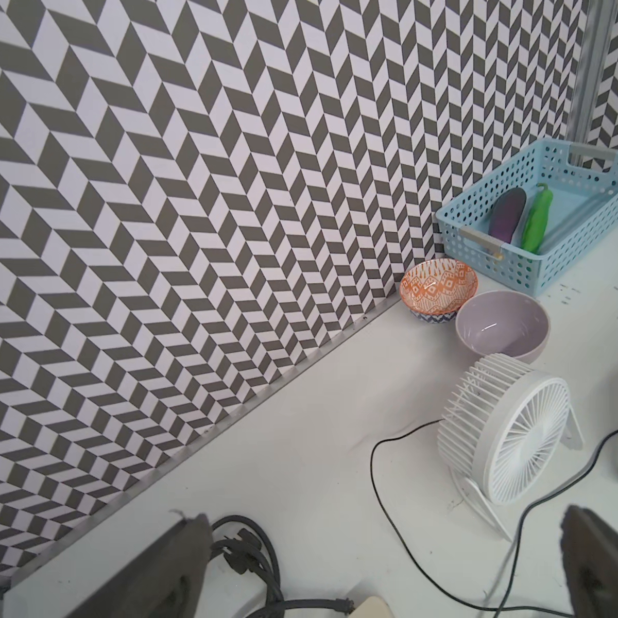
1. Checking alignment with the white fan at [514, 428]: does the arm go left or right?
right
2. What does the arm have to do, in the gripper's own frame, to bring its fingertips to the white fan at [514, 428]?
right: 14.5 centimeters, down: 12.1 centimeters, forward: 16.8 centimeters
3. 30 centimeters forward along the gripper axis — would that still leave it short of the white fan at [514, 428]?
nope
